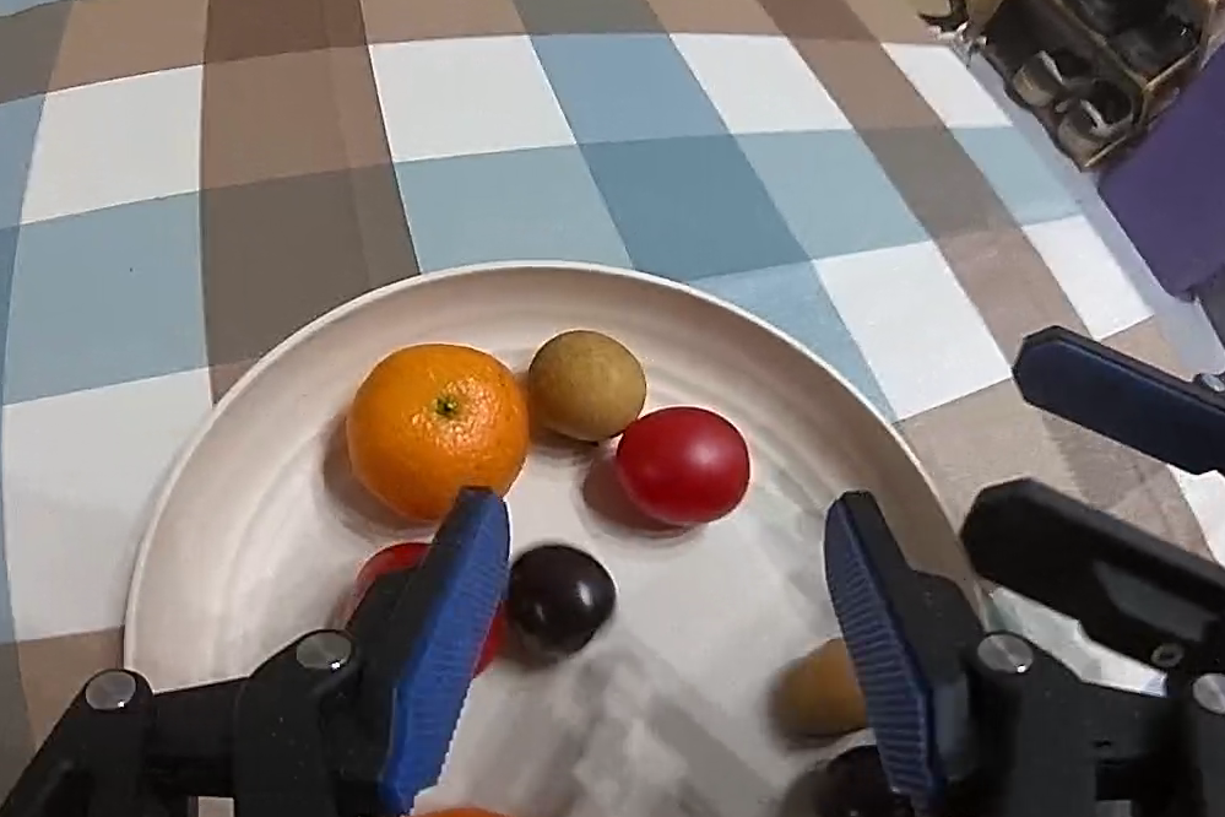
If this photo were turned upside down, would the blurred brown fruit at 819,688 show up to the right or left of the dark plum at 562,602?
left

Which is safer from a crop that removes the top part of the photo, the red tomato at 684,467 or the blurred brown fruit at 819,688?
the blurred brown fruit

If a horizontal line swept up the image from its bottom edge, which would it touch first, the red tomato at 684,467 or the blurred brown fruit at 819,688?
the blurred brown fruit

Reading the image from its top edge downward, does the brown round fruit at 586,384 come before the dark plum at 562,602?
yes

